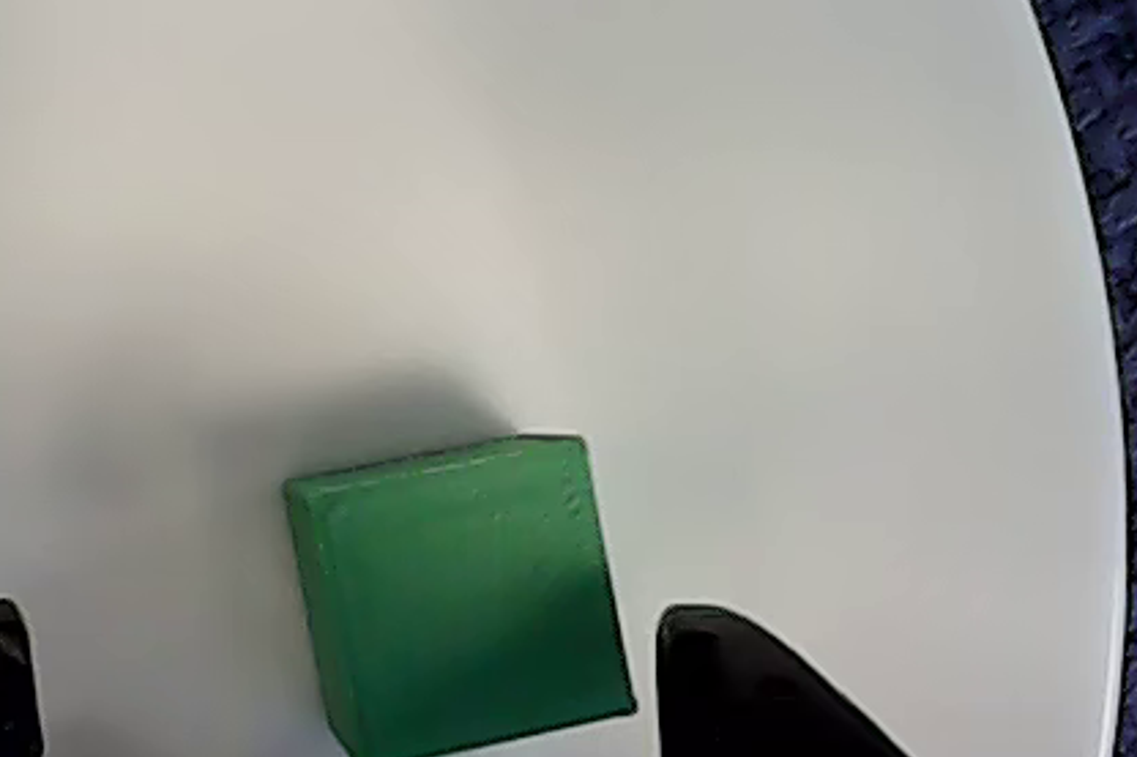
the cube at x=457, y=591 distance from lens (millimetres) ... 112
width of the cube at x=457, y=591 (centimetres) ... 2.4
